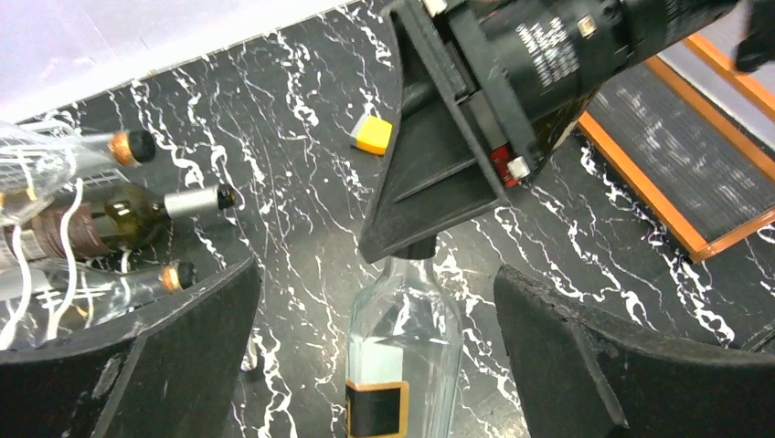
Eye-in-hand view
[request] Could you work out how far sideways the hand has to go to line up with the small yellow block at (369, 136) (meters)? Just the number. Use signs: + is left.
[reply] 0.011
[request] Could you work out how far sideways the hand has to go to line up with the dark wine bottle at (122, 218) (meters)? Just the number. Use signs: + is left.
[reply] 0.267
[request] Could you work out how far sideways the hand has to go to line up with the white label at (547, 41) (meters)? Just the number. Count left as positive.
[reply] -0.076
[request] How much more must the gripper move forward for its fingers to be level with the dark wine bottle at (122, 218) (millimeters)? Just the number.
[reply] 183
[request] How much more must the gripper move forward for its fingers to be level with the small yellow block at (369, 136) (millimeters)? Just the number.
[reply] 330
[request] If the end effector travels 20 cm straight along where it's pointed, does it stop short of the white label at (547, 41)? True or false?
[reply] False
